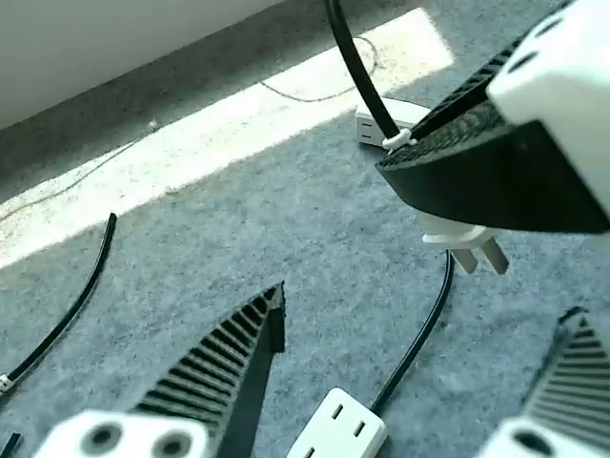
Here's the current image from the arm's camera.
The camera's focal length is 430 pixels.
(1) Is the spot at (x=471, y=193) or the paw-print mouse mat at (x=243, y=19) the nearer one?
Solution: Not in this picture
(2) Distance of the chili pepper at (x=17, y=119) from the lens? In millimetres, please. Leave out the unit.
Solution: Can't see any chili pepper
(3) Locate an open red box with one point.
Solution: Not in the image
